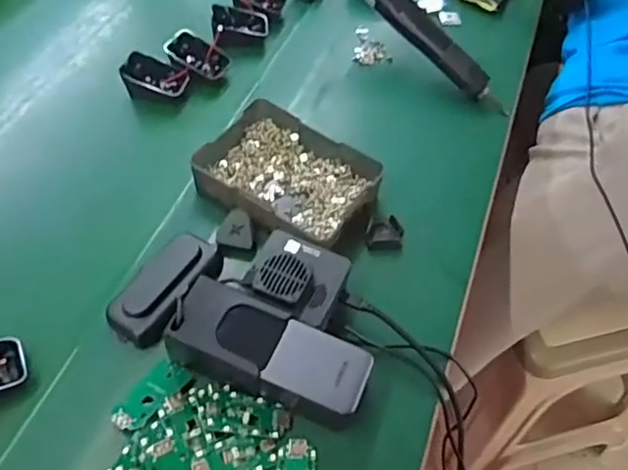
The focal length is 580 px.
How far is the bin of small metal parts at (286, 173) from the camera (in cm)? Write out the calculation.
Opposite edges: (199, 148), (349, 229)
Actual size: about 17.2 cm
Size in pixels = sqrt((349 - 199)^2 + (229 - 148)^2) = 170 px
Depth = focal length * actual size / size in pixels = 580 * 17.2 / 170 = 58.7 cm
